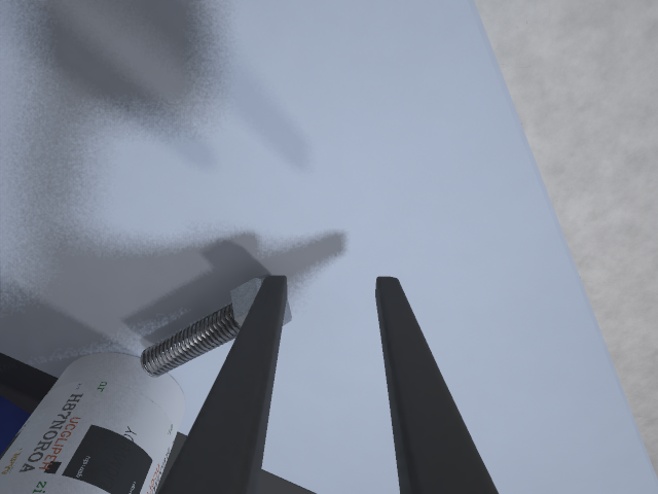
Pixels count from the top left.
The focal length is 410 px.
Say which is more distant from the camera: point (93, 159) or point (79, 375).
point (79, 375)
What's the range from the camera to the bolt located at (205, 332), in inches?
5.7
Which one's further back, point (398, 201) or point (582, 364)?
point (582, 364)
